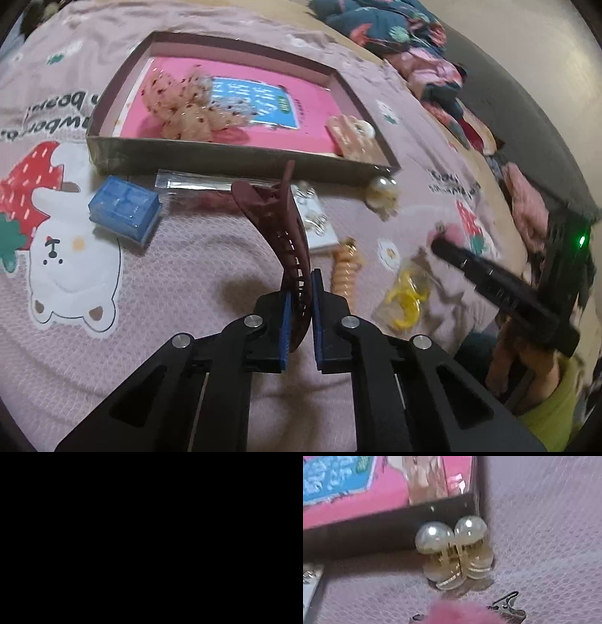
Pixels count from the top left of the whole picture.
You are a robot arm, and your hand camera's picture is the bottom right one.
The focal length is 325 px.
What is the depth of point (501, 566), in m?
0.19
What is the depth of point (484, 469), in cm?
24.2
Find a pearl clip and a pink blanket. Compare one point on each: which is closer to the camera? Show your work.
Pearl clip: pixel (456, 550), depth: about 18.5 cm
Pink blanket: pixel (598, 475), depth: about 21.1 cm
Compare the depths: 18.5 < 21.1
Answer: pearl clip
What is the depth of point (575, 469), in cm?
21.9
